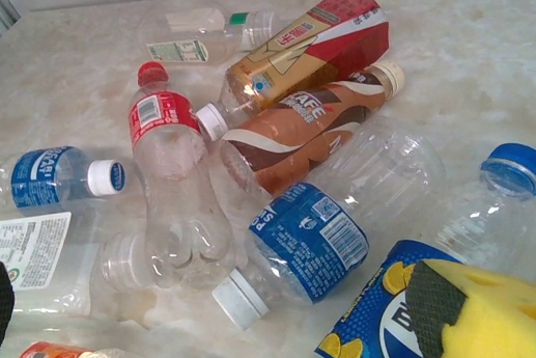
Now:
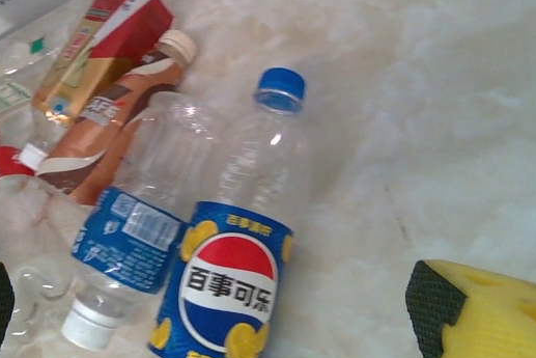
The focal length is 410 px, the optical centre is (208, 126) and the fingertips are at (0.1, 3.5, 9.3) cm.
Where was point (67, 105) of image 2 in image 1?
[267, 87]
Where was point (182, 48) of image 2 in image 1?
[394, 81]
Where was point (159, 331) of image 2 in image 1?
[344, 347]
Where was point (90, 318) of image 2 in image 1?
[249, 297]
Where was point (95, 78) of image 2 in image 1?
[303, 74]
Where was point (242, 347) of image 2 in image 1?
out of view
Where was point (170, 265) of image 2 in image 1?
[352, 286]
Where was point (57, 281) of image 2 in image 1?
[213, 245]
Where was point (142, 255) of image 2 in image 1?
[328, 264]
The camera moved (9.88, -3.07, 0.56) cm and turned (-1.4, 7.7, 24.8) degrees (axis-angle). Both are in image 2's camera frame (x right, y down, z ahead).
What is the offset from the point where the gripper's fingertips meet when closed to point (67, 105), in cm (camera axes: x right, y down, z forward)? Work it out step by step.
In image 1: (267, 87)
Lens distortion: small
Without the rotation = (267, 87) rotated by (1.4, -7.7, -24.8) degrees = (190, 68)
Disparity in x = 190 - 67 = 123 px
Pixels from centre = 190 - 208 = -18 px
Depth = (focal length * move right - pixels from centre * move ahead) / disparity = (410 * 9.88 - (-18) * 0.56) / 123 = (4050.8 - (-10.08)) / 123 = 4060.88 / 123 = 33.0 cm
Right of the camera = (x - centre x) * depth / focal length = (67 - 208) * 33.0 / 410 = -11.3 cm
Down from the camera = (y - centre y) * depth / focal length = (105 - 126) * 33.0 / 410 = -1.7 cm
Offset = (right, down, depth) - fingertips = (-11.3, -1.7, 33.0) - (0.1, 3.5, 9.3) = (-11.4, -5.2, 23.7) cm
Would closing now pinch that exact spot? no
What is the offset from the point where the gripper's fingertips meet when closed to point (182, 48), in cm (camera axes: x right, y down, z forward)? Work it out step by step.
In image 1: (394, 81)
Lens distortion: small
Without the rotation = (394, 81) rotated by (1.4, -7.7, -24.8) degrees = (297, 14)
Disparity in x = 297 - 182 = 115 px
Pixels from centre = 297 - 208 = 89 px
Depth = (focal length * move right - pixels from centre * move ahead) / disparity = (410 * 9.88 - 89 * 0.56) / 115 = (4050.8 - 49.84) / 115 = 4000.96 / 115 = 34.8 cm
Right of the camera = (x - centre x) * depth / focal length = (182 - 208) * 34.8 / 410 = -2.2 cm
Down from the camera = (y - centre y) * depth / focal length = (48 - 126) * 34.8 / 410 = -6.6 cm
Offset = (right, down, depth) - fingertips = (-2.2, -6.6, 34.8) - (0.1, 3.5, 9.3) = (-2.3, -10.1, 25.5) cm
Would closing now pinch that exact spot? no
